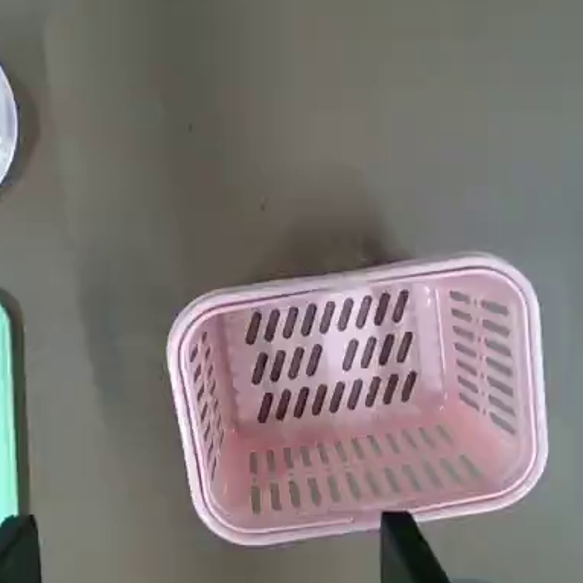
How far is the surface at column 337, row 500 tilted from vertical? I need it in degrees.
approximately 6 degrees
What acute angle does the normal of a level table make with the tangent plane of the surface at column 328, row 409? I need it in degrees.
approximately 89 degrees
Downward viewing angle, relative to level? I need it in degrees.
approximately 81 degrees
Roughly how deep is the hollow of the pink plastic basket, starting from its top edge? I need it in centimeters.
approximately 14.8cm
